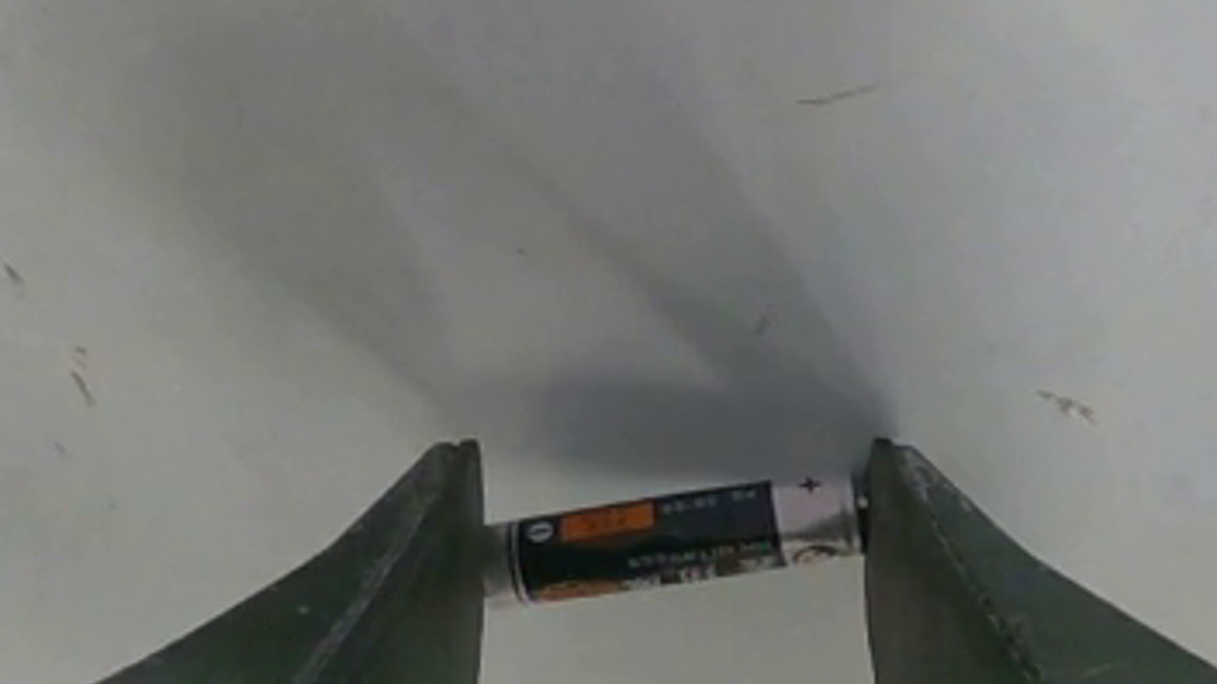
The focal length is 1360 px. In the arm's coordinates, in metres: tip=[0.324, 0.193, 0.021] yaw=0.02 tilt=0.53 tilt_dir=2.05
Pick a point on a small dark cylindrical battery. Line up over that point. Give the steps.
Small dark cylindrical battery: at (741, 526)
Where the gripper would land: (681, 483)
Gap right in the image ~ 0.007 m
Gap up in the image ~ -0.002 m
Image right, in the arm's axes = (cos(yaw), sin(yaw)) = (cos(0.02), sin(0.02)) = (1.000, 0.020)
Image up, in the arm's axes = (-sin(yaw), cos(yaw)) = (-0.020, 1.000)
Move = gap right * image right + gap up * image up = 0.007 * (1.000, 0.020) + (-0.002) * (-0.020, 1.000) = (0.007, -0.002) m
New position = tip + move = (0.324, 0.193) + (0.007, -0.002) = (0.331, 0.191) m
Distance to move = sqrt(0.007**2 + (-0.002)**2) = 0.007 m
Lined up to begin with (within 0.02 m)? 0.007 < 0.02, so yes
